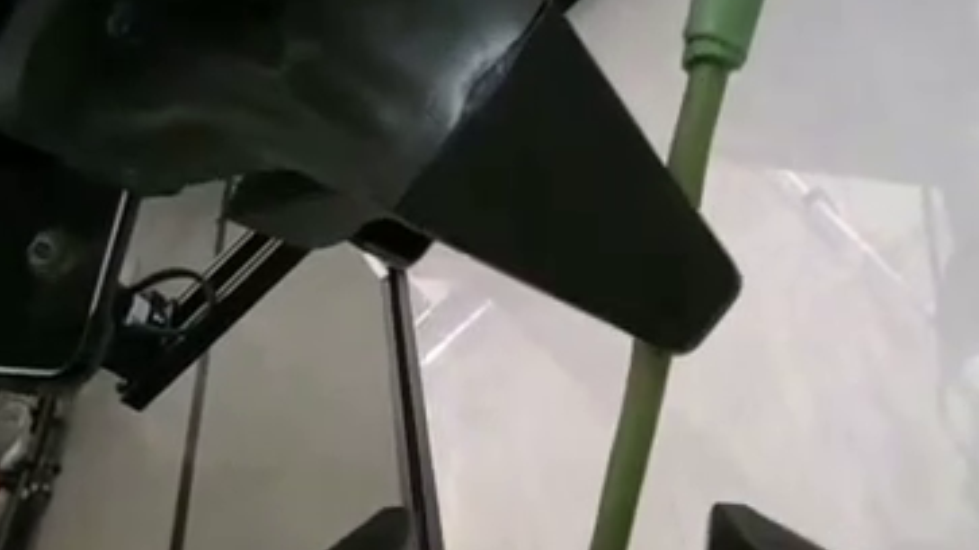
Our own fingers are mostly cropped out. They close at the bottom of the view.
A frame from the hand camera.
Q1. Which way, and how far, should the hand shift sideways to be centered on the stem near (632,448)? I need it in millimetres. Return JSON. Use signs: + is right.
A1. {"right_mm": 7}

